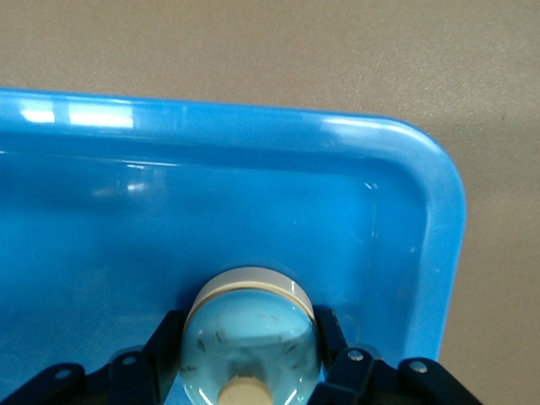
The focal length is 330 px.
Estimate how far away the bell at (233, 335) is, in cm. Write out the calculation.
Physical size ≈ 5.4 cm
Edges: (182, 335), (318, 335)
Size in pixels = 318 - 182 = 136 px
Depth = focal length · physical size / size in pixels = 330 · 5.4 / 136 = 13.1 cm
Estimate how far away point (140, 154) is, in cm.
13.4
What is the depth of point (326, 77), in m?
0.137
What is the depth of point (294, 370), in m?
0.121
